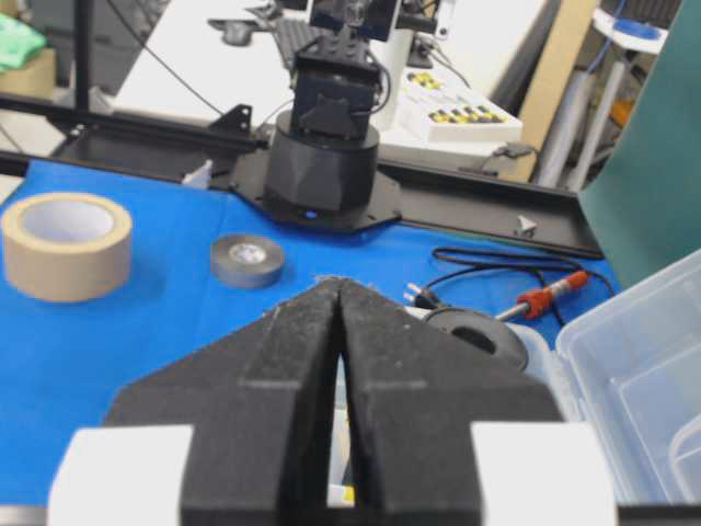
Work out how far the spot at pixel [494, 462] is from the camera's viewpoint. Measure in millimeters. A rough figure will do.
about 77 mm
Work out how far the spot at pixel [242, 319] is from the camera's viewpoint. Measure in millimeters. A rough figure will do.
about 600 mm
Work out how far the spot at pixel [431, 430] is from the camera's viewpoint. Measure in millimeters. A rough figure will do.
about 80 mm
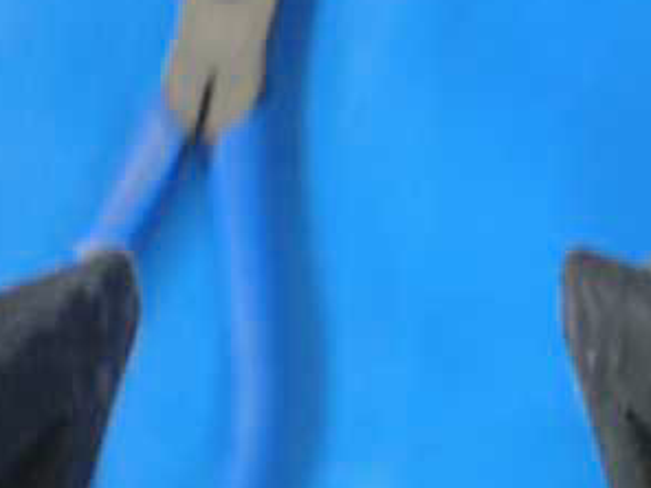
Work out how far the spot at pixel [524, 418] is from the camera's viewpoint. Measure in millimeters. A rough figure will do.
about 238 mm
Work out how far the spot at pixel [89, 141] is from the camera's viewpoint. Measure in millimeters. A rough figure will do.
about 248 mm
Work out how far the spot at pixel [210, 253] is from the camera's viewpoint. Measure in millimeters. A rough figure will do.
about 245 mm
